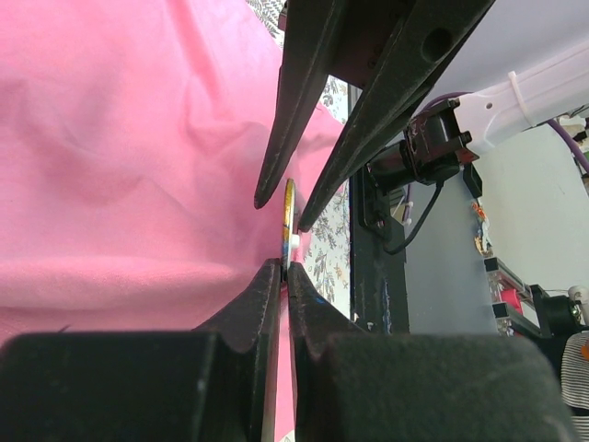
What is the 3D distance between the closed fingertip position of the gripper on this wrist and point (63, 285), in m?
0.134

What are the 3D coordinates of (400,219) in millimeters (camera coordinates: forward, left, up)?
(573, -180, 8)

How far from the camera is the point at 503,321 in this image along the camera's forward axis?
0.758 m

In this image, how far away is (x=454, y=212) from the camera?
771 mm

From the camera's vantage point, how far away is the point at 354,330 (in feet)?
0.268

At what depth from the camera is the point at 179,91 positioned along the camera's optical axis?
0.324 m

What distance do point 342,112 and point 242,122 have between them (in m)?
0.240

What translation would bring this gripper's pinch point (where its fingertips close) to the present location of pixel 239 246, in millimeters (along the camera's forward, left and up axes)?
(165, 40, -1)

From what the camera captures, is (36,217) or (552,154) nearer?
(36,217)

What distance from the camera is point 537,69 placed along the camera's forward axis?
1.236 ft

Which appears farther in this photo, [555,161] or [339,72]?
[555,161]

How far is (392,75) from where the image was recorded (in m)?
0.117

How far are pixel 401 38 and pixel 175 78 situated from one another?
0.863 feet

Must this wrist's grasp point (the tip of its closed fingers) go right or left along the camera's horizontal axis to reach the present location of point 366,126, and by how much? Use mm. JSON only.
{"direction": "right", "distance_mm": 29}

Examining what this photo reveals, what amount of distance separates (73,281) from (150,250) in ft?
0.192

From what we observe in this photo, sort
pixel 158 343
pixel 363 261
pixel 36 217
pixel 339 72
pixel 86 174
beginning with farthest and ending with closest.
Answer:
pixel 363 261, pixel 86 174, pixel 36 217, pixel 339 72, pixel 158 343

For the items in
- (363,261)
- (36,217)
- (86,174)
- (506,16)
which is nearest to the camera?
(36,217)

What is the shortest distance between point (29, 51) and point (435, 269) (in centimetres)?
59.7

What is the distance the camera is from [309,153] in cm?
43.2

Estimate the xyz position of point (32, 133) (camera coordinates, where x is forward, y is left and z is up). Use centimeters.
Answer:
(21.7, 15.5, 5.6)

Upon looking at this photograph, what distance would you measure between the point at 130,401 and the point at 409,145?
0.494 meters

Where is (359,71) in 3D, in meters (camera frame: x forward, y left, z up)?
(0.165, -0.033, 0.070)

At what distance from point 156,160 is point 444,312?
505mm

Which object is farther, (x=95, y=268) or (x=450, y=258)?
(x=450, y=258)

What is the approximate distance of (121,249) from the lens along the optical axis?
0.240m

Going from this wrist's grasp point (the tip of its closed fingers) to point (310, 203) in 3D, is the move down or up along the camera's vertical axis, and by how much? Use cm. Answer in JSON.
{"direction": "up", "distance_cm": 2.6}

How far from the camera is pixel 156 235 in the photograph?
0.855 ft
